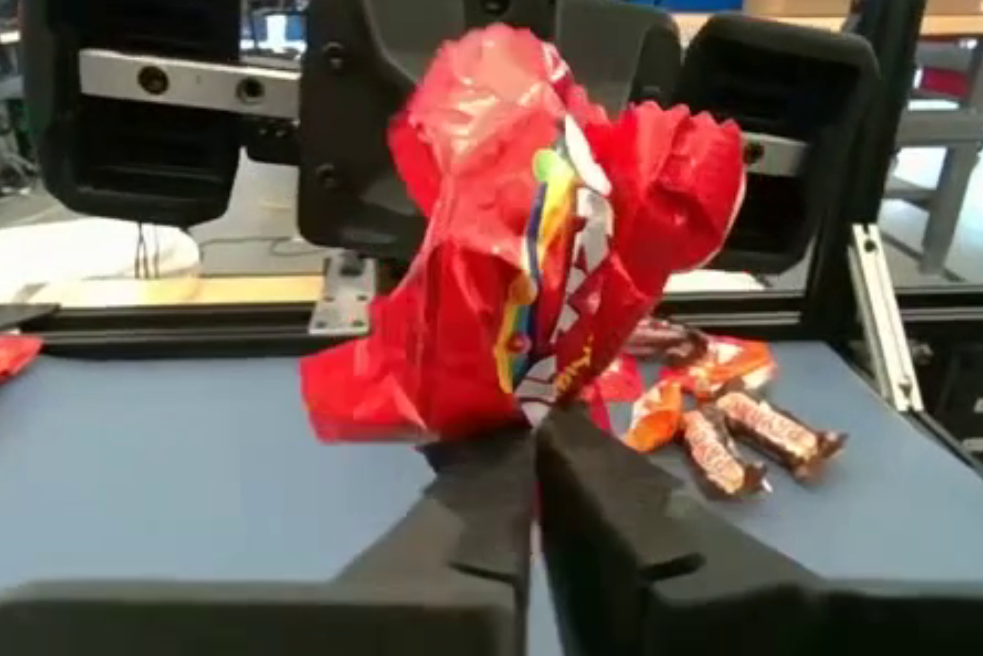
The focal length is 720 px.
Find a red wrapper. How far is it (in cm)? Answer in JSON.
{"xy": [579, 204], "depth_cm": 9.5}
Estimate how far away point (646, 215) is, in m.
0.10
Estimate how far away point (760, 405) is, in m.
0.48
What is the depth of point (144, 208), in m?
0.16
